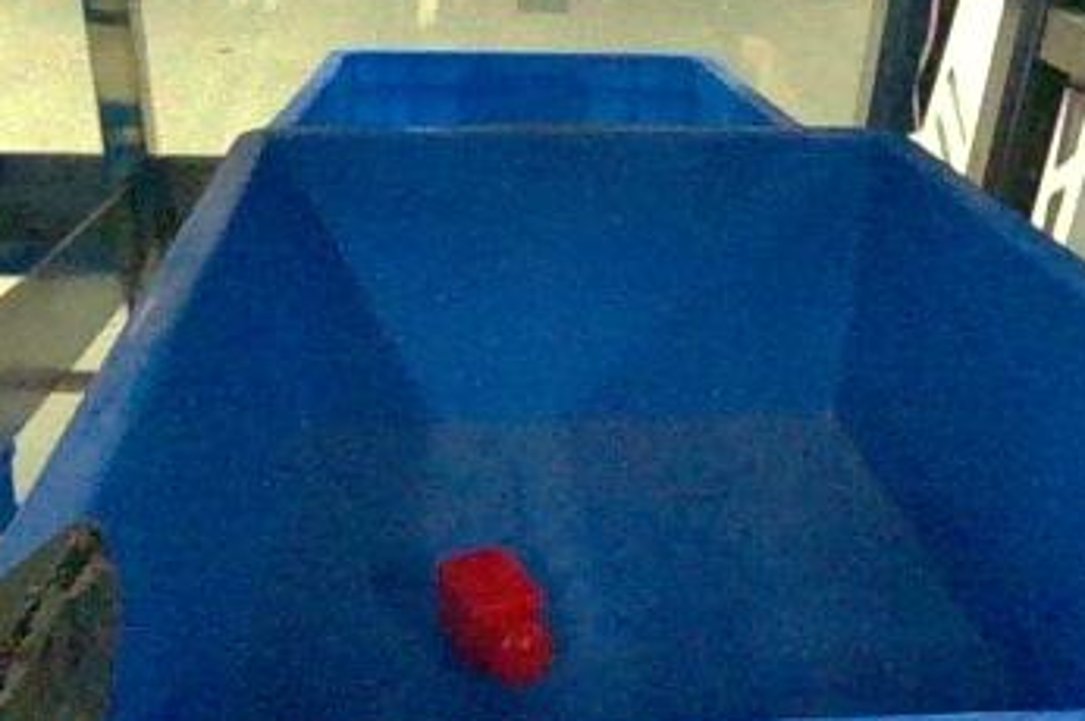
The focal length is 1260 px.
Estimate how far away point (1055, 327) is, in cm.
48.0
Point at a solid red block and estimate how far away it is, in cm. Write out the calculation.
Position in the image: (490, 603)
Edge pixels: (477, 550), (509, 681)
Size in the image = √((509 - 477)² + (681 - 550)²) = 135 px
Physical size ≈ 5.5 cm
Depth = focal length · physical size / size in the image = 1260 · 5.5 / 135 = 51.3 cm
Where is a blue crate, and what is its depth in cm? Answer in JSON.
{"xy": [365, 89], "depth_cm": 106.9}
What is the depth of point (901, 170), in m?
0.65
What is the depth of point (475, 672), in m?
0.51
